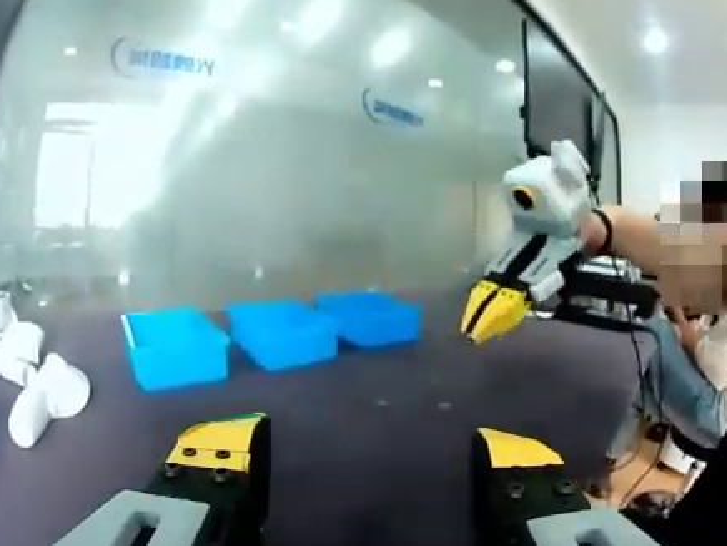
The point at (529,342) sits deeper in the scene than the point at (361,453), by 30.0 centimetres.
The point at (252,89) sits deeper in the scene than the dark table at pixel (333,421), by 37.0 centimetres.
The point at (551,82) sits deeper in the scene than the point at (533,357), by 29.6 centimetres.
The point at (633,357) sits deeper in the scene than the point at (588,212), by 17.7 centimetres.
